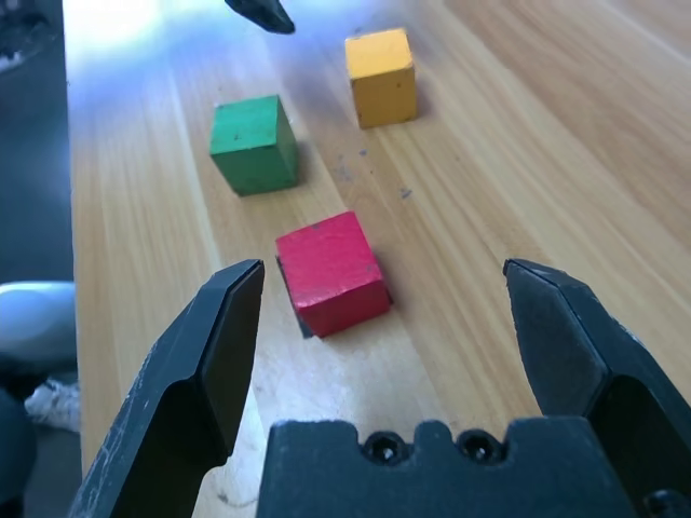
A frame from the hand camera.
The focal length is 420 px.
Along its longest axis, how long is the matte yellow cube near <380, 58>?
5.7 centimeters
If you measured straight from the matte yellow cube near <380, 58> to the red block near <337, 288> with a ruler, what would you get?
15.6 centimeters
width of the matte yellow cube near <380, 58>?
3.9 centimeters
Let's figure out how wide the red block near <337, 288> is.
4.2 centimeters
